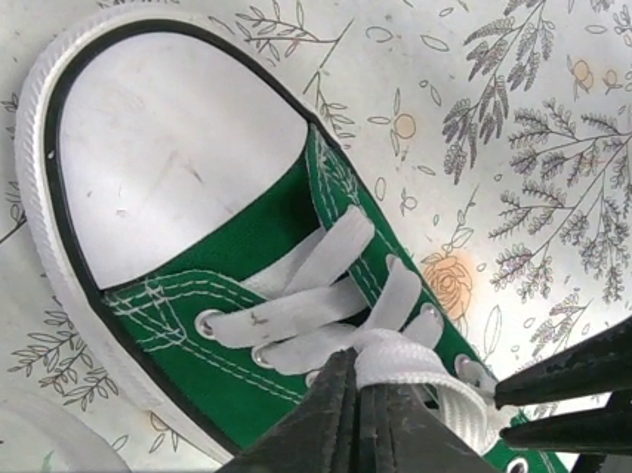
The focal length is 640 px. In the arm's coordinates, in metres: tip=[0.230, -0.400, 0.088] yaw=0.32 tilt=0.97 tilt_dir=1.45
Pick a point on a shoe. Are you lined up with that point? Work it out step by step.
Shoe: at (228, 265)
Spot straight below the gripper: (253, 337)
Gap right in the image: about -0.024 m
Gap up in the image: about 0.024 m
Image right, in the arm's axes = (cos(yaw), sin(yaw)) = (cos(0.32), sin(0.32)) = (0.949, 0.315)
Image up, in the arm's axes = (-sin(yaw), cos(yaw)) = (-0.315, 0.949)
Move = gap right * image right + gap up * image up = -0.024 * (0.949, 0.315) + 0.024 * (-0.315, 0.949) = (-0.030, 0.015) m
Goal = tip + move = (0.230, -0.400) + (-0.030, 0.015) = (0.200, -0.385) m
Length of the move = sqrt((-0.030)^2 + 0.015^2) = 0.034 m
Lined up (within 0.02 m)? 0.034 >= 0.02, so no
